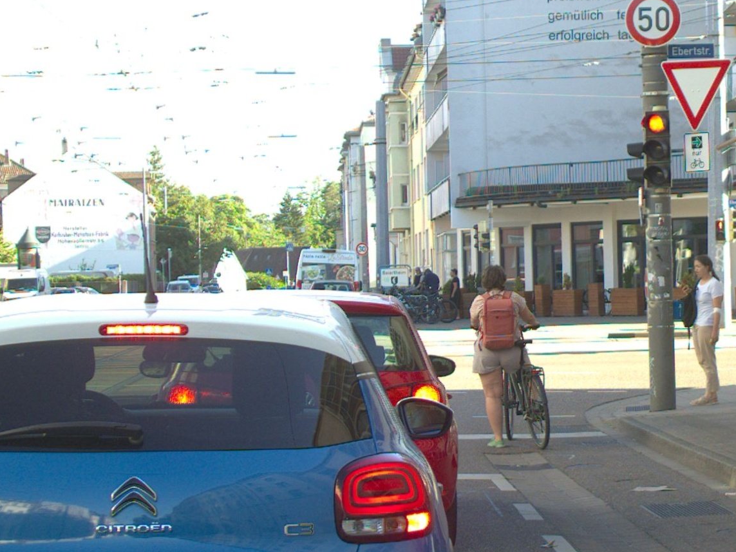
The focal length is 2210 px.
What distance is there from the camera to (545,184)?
242 feet

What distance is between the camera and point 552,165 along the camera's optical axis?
73.8m

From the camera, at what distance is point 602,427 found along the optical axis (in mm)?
22380

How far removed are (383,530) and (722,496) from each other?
976 centimetres

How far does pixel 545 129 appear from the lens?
7385 cm

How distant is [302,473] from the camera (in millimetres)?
5713

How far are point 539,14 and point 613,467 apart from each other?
56788 millimetres

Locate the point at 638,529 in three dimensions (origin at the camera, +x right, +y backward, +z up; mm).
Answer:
(1691, -13738, -1579)

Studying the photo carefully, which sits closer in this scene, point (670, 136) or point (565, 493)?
point (565, 493)

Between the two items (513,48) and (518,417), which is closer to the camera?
(518,417)

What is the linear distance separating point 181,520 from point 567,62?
69.1 meters

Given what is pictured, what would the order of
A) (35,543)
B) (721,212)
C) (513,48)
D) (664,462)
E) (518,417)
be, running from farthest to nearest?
1. (513,48)
2. (721,212)
3. (518,417)
4. (664,462)
5. (35,543)

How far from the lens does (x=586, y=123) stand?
73.9 metres

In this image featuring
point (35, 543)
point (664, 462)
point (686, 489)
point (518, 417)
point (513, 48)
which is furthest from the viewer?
point (513, 48)

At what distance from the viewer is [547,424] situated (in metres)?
20.3

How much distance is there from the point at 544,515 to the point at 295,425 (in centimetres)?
913

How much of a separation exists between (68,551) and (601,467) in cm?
1321

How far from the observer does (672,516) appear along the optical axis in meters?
14.4

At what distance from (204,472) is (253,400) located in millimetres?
252

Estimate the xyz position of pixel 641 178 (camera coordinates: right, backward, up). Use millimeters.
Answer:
(9180, -74032, 3270)

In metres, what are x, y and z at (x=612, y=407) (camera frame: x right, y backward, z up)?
(2.80, -25.23, -1.50)

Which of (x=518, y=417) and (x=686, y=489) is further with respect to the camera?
(x=518, y=417)

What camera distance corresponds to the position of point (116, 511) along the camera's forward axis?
5604 millimetres
